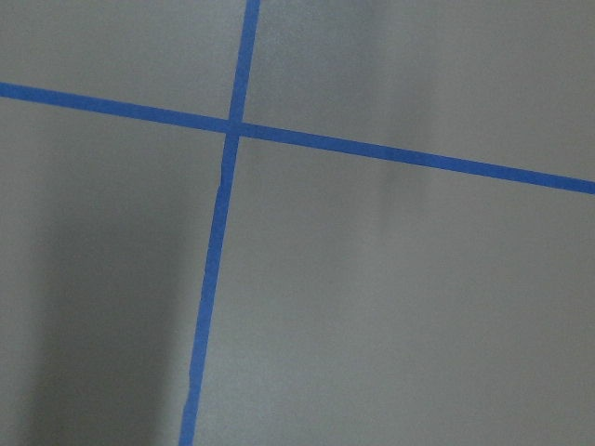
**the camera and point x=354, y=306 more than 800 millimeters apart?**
no

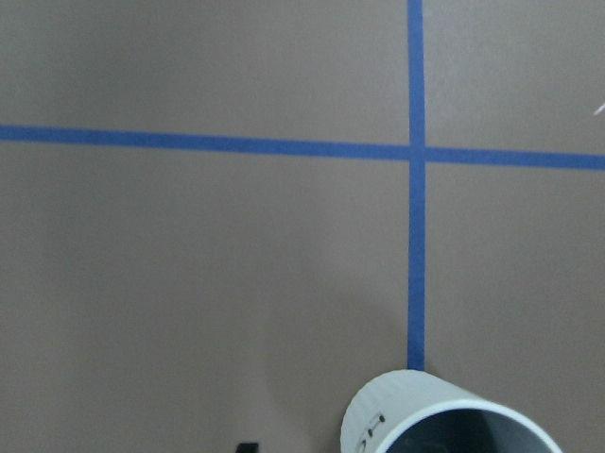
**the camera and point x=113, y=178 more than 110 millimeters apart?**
yes

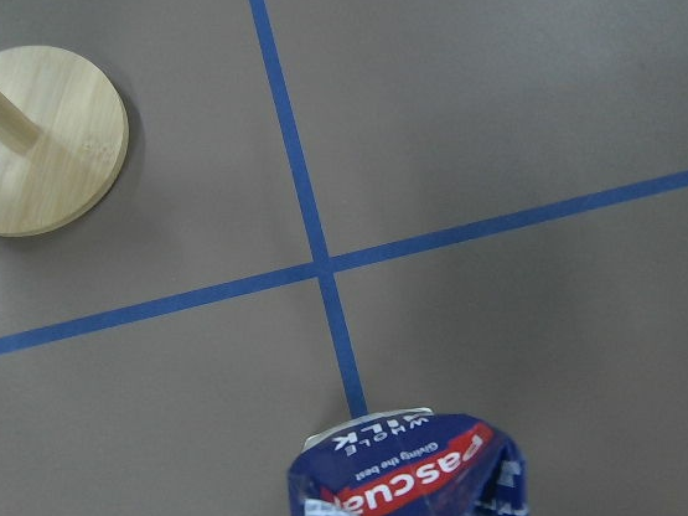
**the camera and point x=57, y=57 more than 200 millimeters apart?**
yes

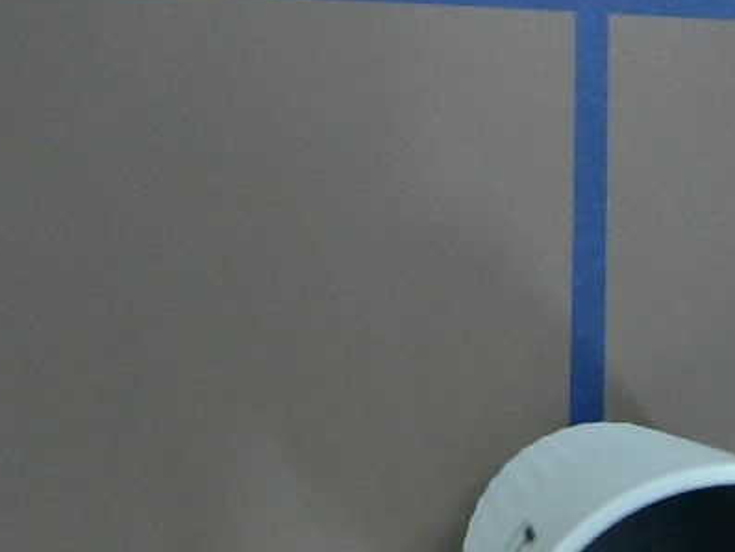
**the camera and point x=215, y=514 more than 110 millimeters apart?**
yes

